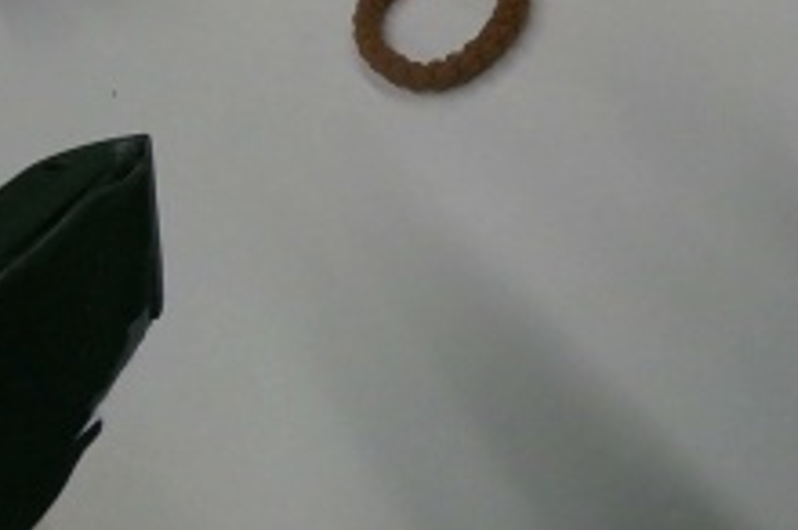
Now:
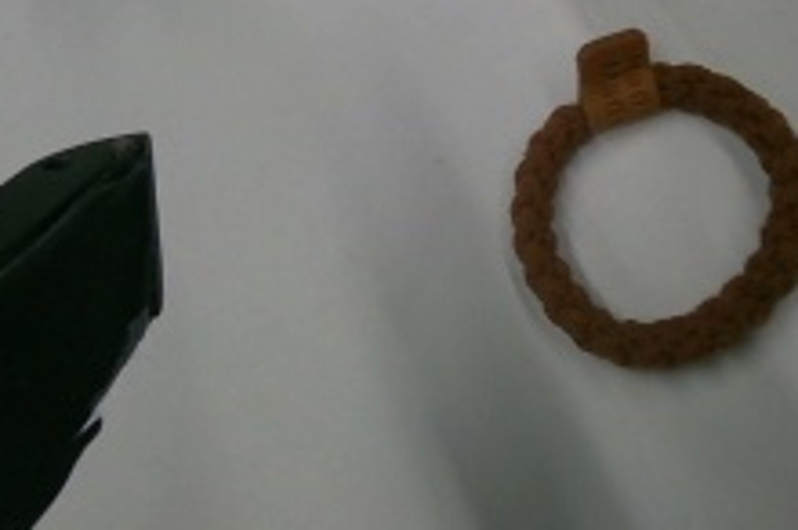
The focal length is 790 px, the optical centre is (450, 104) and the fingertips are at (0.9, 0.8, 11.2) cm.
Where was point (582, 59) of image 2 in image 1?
out of view
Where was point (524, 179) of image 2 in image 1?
[359, 20]
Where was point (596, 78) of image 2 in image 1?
out of view
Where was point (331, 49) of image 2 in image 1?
[228, 2]
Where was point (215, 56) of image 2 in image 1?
[153, 31]
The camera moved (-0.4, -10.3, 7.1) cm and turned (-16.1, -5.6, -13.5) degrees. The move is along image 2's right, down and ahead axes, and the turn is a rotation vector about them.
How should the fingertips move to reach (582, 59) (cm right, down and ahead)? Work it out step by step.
Match in image 1: out of view, so can't triangulate
Depth ≈ 14.2 cm
Right of the camera = (x - centre x) · depth / focal length = (582 - 450) · 14.2 / 790 = 2.4 cm
Down from the camera = (y - centre y) · depth / focal length = (59 - 104) · 14.2 / 790 = -0.8 cm
Offset = (right, down, depth) - fingertips = (2.4, -0.8, 14.2) - (0.9, 0.8, 11.2) = (1.5, -1.6, 3.0) cm
Between the fingers? no
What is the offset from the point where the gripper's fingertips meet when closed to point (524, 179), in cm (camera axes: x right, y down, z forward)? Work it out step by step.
Match in image 1: (359, 20)
Lens distortion: small
Corrected for the turn = (359, 20) rotated by (16.1, 5.6, 13.5) degrees = (484, -226)
Parallax in y = -226 - 179 = -405 px
Pixels from centre = -226 - 104 = -330 px
Depth = (focal length · move down - pixels from centre · move ahead) / parallax = (790 · (-10.3) - (-330) · 7.1) / (-405) = (-8137 - (-2343)) / (-405) = -5794 / (-405) = 14.3 cm
Right of the camera = (x - centre x) · depth / focal length = (524 - 450) · 14.3 / 790 = 1.3 cm
Down from the camera = (y - centre y) · depth / focal length = (179 - 104) · 14.3 / 790 = 1.4 cm
Offset = (right, down, depth) - fingertips = (1.3, 1.4, 14.3) - (0.9, 0.8, 11.2) = (0.4, 0.6, 3.1) cm
Between the fingers? no
